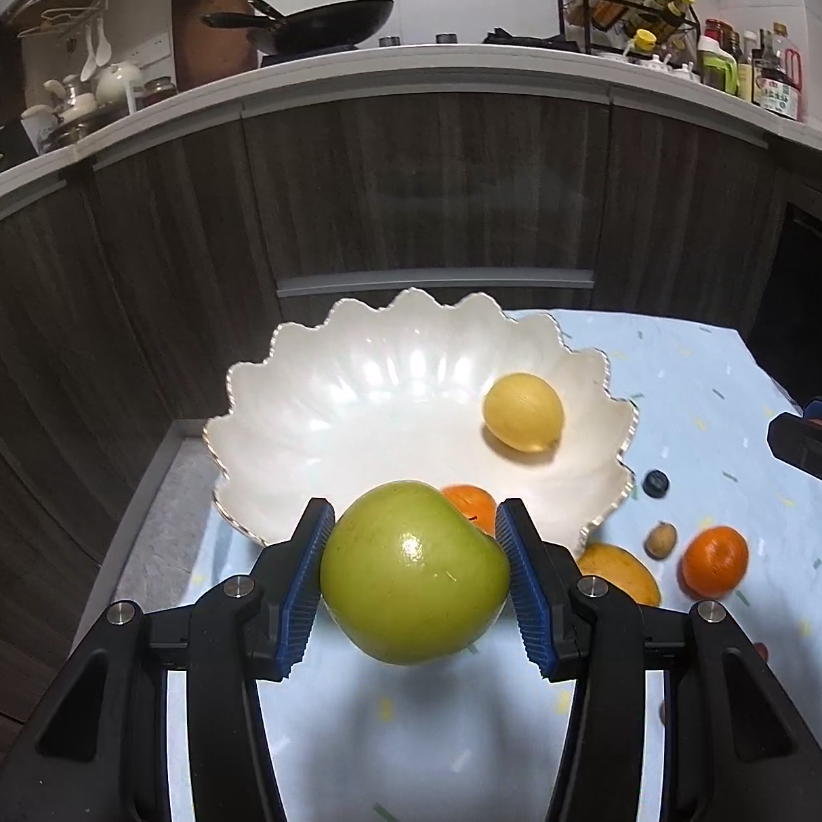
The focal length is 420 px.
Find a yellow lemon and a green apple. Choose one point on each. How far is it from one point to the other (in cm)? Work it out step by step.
Yellow lemon: pixel (522, 412), depth ≈ 27.9 cm
Green apple: pixel (413, 570), depth ≈ 8.3 cm
Gap in the image plane ≈ 7.9 cm
Depth gap = 27.9 - 8.3 = 19.6 cm
Total distance = √(gap in the image plane² + depth gap²) = √(7.9² + 19.6²) = 21.1 cm
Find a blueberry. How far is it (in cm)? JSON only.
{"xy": [656, 480], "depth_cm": 27.0}
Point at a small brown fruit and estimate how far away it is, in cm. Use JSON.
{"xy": [661, 540], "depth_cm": 22.8}
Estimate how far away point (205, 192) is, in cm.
59.5
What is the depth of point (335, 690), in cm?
18.5
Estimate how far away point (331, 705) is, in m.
0.177
